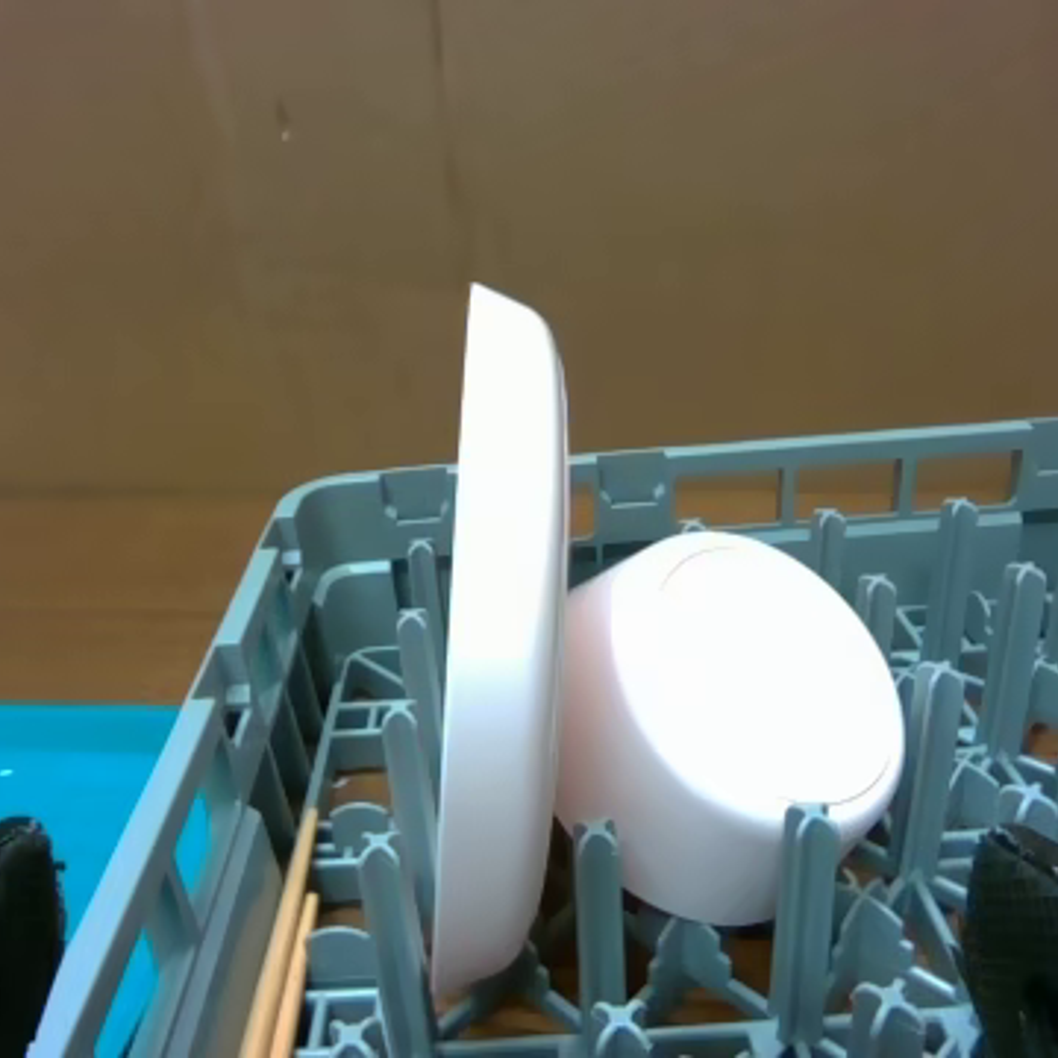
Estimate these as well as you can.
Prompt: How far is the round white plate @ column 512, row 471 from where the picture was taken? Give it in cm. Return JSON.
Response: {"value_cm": 18.2}

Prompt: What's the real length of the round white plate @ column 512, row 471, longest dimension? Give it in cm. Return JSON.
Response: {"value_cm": 14.4}

